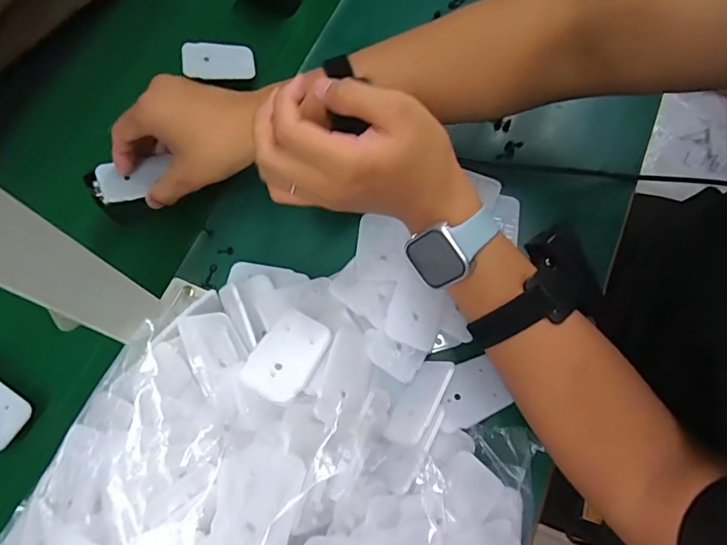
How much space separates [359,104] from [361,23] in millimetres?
280

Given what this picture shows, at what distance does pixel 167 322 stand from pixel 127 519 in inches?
5.69

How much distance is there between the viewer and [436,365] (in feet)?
1.25

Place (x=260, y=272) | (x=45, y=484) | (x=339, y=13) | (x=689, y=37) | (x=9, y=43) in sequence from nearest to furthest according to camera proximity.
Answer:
(x=689, y=37) → (x=45, y=484) → (x=260, y=272) → (x=339, y=13) → (x=9, y=43)

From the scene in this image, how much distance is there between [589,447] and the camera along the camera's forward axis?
31.6 cm

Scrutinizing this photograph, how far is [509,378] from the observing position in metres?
0.35

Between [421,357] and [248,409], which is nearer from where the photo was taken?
[248,409]

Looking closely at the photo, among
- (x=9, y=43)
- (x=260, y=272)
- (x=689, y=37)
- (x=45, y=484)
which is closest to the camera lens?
(x=689, y=37)

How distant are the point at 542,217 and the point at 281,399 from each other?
0.937ft

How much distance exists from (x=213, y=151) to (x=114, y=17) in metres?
0.41

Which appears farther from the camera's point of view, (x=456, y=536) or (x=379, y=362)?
(x=379, y=362)

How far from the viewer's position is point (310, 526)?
32.1 cm

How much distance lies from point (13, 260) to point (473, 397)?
0.31 m

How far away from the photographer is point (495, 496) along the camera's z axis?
33.2 cm

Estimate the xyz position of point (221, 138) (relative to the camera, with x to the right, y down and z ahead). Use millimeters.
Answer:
(-113, -107, 399)

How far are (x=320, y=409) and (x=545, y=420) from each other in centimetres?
15.3

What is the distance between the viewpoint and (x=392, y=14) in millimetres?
542

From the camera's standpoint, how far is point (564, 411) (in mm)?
323

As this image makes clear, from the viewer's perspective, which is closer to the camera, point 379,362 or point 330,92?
point 330,92

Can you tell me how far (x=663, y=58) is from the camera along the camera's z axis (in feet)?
1.02

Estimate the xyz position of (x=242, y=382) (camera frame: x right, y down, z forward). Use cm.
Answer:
(-8.2, 7.5, 34.1)

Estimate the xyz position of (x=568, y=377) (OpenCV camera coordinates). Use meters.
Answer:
(0.132, 0.067, 0.320)

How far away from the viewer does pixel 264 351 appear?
0.36m
